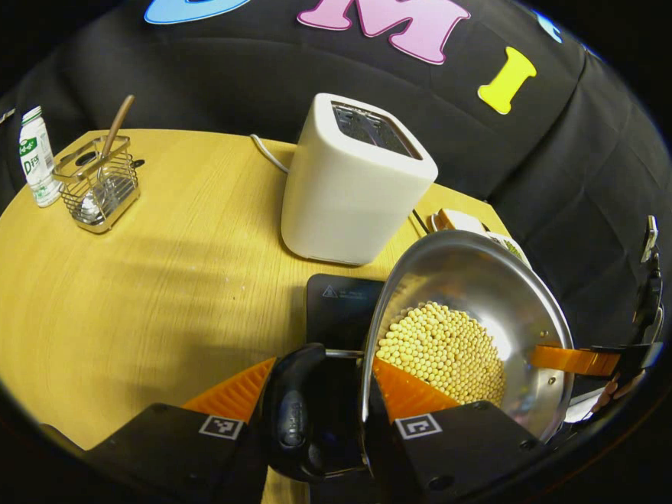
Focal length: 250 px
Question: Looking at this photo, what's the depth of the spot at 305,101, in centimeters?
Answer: 46.3

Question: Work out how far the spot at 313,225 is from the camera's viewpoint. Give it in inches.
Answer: 9.3

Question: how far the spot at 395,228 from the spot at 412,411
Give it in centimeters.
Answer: 20.3

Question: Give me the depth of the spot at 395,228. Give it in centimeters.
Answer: 24.9

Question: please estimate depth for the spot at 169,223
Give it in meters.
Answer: 0.254

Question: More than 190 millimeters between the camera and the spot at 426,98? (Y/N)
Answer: Y

